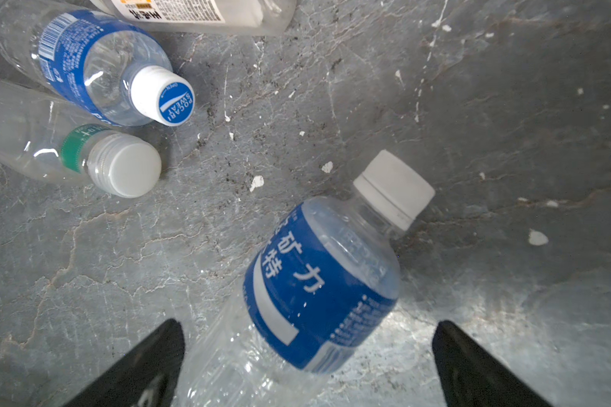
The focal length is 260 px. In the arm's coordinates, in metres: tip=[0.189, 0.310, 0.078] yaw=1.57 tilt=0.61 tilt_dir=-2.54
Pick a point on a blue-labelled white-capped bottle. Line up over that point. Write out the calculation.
Blue-labelled white-capped bottle: at (316, 284)
Where the gripper would land: (311, 324)
Offset right in the image ~ 0.002 m
Offset up in the image ~ 0.015 m
Image right, in the arm's axes = (cos(yaw), sin(yaw)) = (cos(1.57), sin(1.57)) = (0.001, 1.000)
Image up, in the arm's axes = (-sin(yaw), cos(yaw)) = (-1.000, 0.001)
Move = offset right * image right + offset up * image up = 0.002 * (0.001, 1.000) + 0.015 * (-1.000, 0.001) = (-0.015, 0.002) m
New position = tip + move = (0.189, 0.310) + (-0.015, 0.002) = (0.174, 0.312) m
Distance to move = sqrt((-0.015)**2 + 0.002**2) = 0.015 m
Lined up already (within 0.02 m)? 0.015 < 0.02, so yes
